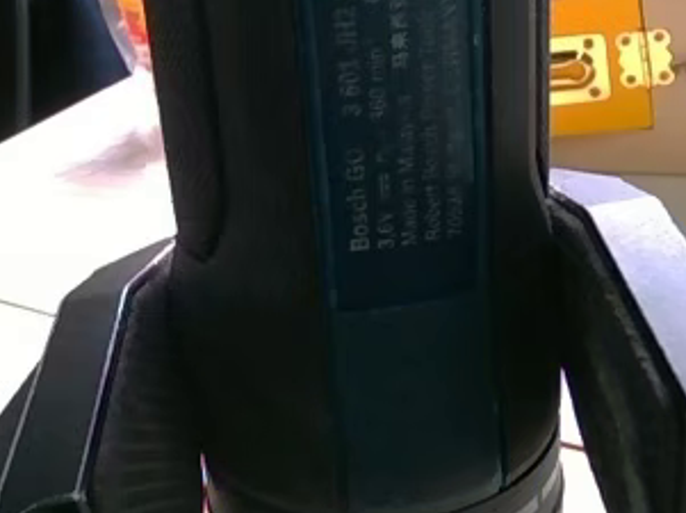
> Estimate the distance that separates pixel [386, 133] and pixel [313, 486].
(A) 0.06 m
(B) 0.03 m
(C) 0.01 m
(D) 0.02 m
(B)
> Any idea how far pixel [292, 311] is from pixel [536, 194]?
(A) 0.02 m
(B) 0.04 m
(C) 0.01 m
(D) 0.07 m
(A)
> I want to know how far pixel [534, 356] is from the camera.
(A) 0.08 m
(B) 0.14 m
(A)
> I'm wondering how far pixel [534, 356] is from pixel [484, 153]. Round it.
0.02 m
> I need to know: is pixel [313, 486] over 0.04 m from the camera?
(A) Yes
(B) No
(A)
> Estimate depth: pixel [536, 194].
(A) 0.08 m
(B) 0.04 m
(A)
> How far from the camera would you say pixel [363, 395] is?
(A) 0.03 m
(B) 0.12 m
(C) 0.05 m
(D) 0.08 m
(D)
